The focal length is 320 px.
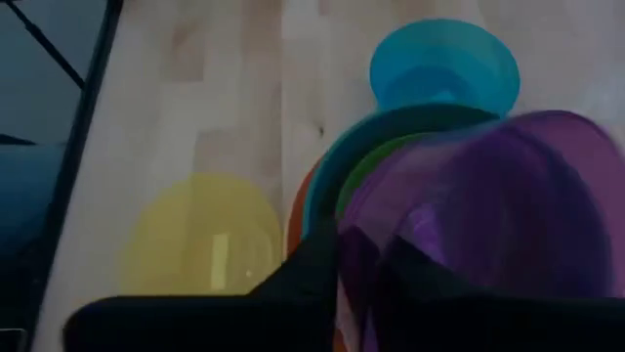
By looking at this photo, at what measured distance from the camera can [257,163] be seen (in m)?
0.296

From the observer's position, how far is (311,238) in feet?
0.284

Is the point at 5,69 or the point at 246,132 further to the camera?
the point at 5,69

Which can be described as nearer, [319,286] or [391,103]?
[319,286]

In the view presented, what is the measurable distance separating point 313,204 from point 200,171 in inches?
6.59

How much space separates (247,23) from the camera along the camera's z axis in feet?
1.196

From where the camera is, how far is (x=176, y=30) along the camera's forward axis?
1.215 ft

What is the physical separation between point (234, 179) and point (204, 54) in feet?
0.524

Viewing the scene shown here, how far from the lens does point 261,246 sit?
0.875 feet

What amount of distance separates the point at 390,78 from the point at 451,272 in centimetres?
27.5

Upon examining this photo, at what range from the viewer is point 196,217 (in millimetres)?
282

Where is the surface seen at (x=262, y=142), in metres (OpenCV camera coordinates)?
(-0.050, -0.034, 0.305)

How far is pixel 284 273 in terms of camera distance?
0.220 ft

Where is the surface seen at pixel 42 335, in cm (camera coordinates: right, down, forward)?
(-22.1, 12.8, 25.5)

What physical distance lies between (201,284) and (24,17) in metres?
0.460

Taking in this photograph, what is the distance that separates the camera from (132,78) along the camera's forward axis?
0.350m

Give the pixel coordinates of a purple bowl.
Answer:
[498, 211]
